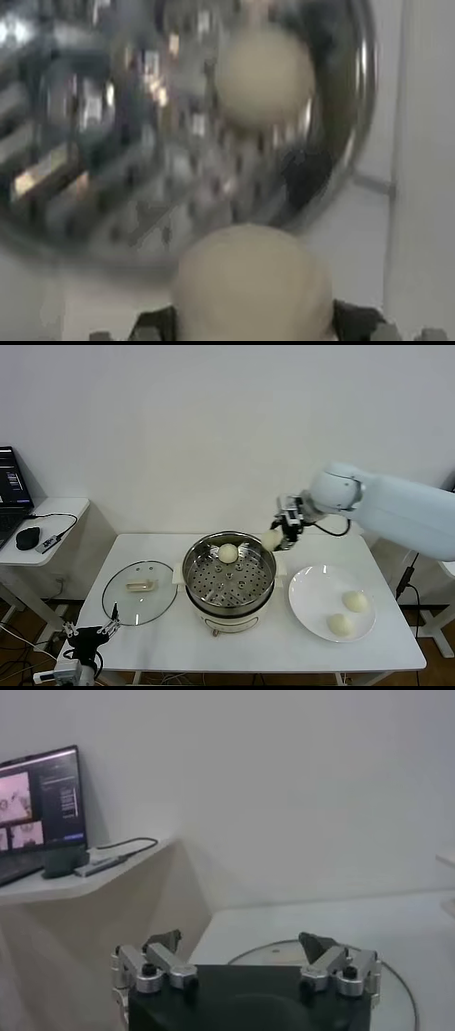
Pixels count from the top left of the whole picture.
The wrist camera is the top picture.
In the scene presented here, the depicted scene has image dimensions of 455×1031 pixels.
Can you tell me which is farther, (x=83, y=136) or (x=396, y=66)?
(x=396, y=66)

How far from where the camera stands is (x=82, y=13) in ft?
1.16

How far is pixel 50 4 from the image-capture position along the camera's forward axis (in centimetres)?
34.6

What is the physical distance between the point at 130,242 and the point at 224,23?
17.5 cm

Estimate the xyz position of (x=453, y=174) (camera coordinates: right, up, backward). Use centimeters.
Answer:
(24.4, -0.5, -56.3)

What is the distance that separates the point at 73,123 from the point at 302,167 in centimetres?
15.3

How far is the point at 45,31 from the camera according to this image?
13.48 inches

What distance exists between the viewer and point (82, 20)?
1.159 ft

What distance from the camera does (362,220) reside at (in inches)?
23.31

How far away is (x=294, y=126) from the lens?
1.227ft

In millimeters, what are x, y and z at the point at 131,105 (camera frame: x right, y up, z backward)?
(-64, 43, -357)

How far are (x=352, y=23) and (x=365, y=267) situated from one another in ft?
1.02

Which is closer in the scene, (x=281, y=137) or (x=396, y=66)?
(x=281, y=137)

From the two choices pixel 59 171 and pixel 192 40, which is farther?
pixel 192 40

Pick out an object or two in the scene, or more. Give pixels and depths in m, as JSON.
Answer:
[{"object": "steamer", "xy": [111, 70], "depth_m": 0.355}]

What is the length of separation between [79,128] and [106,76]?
0.04 meters

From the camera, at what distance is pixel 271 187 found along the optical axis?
1.237 ft

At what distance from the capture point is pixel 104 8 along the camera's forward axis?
36.1cm
